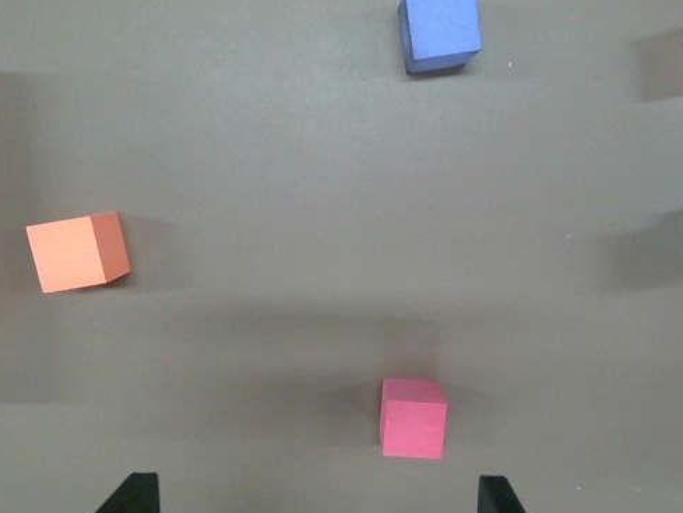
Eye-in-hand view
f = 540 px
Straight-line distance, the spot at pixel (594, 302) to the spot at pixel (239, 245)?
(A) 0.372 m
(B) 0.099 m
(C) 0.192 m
A
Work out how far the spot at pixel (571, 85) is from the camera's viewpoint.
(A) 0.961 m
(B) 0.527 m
B
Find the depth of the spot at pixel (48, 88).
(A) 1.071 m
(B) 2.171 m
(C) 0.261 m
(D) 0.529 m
D
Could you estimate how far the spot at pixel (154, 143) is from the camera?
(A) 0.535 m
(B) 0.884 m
A
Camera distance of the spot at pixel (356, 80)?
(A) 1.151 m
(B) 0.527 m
B
